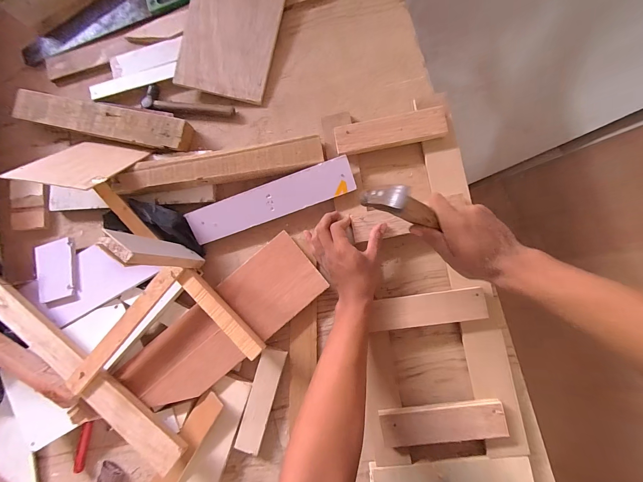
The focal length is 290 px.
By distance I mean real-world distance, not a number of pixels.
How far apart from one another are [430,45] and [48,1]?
1105mm

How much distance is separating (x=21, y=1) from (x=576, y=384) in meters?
1.84

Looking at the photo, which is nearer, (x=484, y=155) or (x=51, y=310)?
(x=51, y=310)

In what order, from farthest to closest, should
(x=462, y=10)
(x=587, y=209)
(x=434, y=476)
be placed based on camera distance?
(x=462, y=10)
(x=587, y=209)
(x=434, y=476)

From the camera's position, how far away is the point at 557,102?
84.7cm

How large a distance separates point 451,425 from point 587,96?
36.41 inches

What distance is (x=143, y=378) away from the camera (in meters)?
0.51

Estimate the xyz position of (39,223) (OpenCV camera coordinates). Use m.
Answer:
(-0.591, -0.036, 0.604)

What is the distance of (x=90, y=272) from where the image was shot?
22.25 inches

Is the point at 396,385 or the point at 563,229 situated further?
the point at 563,229

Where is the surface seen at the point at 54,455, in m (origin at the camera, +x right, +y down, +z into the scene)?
(-0.514, 0.413, 0.556)

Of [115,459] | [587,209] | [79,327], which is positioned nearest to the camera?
[115,459]

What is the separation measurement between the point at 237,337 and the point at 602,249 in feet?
3.26

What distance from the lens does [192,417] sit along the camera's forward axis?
1.665 feet

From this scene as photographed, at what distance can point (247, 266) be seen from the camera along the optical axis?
1.710 ft

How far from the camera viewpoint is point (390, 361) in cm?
49.2

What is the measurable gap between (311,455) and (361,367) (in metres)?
0.12

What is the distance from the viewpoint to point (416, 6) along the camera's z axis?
43.15 inches

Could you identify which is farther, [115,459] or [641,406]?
[641,406]

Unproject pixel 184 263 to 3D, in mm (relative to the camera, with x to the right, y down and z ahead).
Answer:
(-212, 35, 449)

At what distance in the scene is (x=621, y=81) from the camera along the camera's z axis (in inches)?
28.46

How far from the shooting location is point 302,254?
1.684 feet

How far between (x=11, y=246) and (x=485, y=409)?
0.92m
